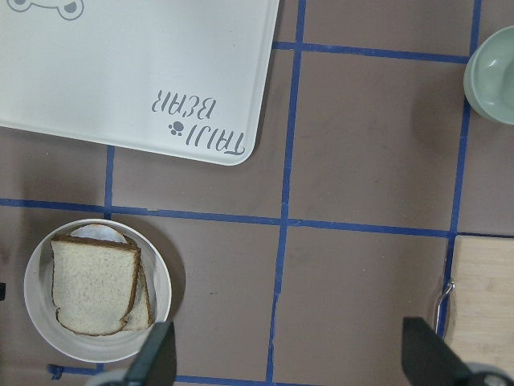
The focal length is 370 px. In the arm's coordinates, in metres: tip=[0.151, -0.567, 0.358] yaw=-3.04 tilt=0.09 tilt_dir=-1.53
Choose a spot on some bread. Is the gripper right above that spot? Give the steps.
Bread: at (95, 271)
Where the gripper would land: (267, 229)
Error right in the picture ≈ -0.224 m
Error up in the picture ≈ -0.044 m
Picture right, in the arm's axes = (cos(yaw), sin(yaw)) = (cos(-3.04), sin(-3.04)) = (-0.995, -0.101)
Picture up, in the arm's axes = (-sin(yaw), cos(yaw)) = (0.101, -0.995)
Move = error right × picture right + error up × picture up = -0.224 × (-0.995, -0.101) + (-0.044) × (0.101, -0.995) = (0.218, 0.066) m
Goal = tip + move = (0.151, -0.567) + (0.218, 0.066) = (0.369, -0.501) m
Length of the move = √(0.218² + 0.066²) = 0.228 m
Lined up (within 0.02 m)? 0.228 ≥ 0.02, so no
